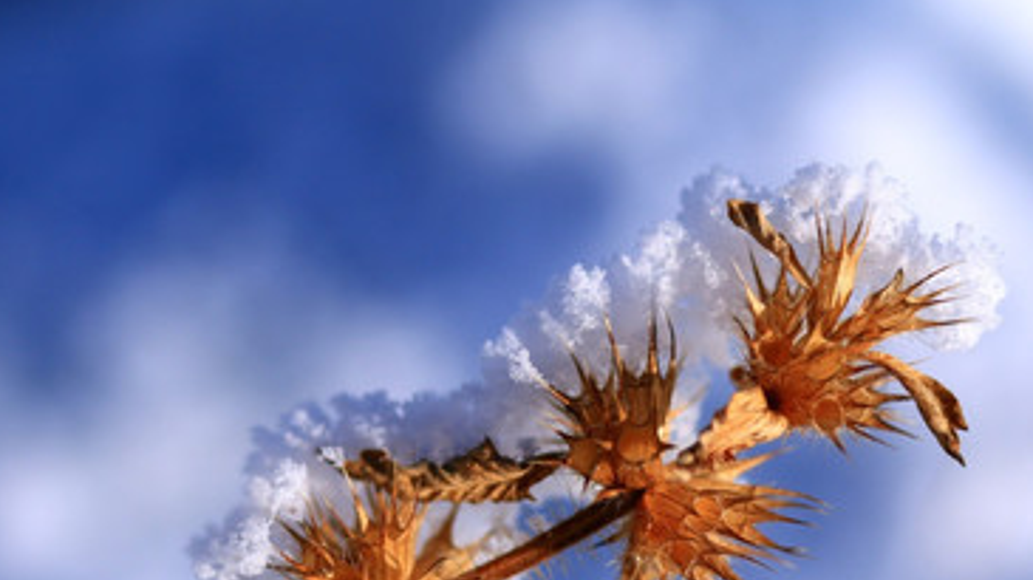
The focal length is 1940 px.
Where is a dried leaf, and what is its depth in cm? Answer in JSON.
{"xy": [929, 403], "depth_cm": 17.8}
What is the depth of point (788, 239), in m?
0.19
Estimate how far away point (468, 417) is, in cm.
18.2
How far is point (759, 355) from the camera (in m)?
0.18
